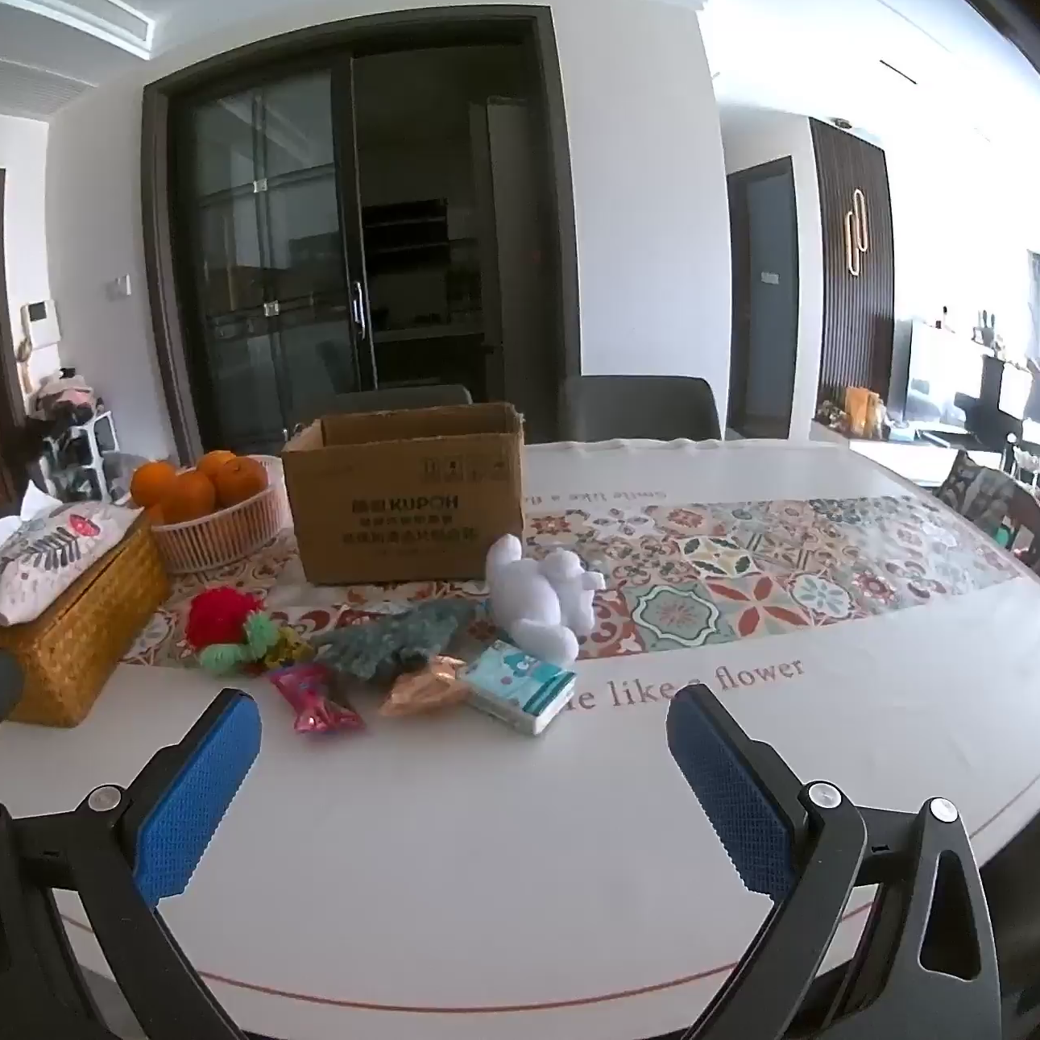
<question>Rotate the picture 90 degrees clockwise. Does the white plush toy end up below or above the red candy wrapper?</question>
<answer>below</answer>
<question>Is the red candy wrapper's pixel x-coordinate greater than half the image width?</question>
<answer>no</answer>
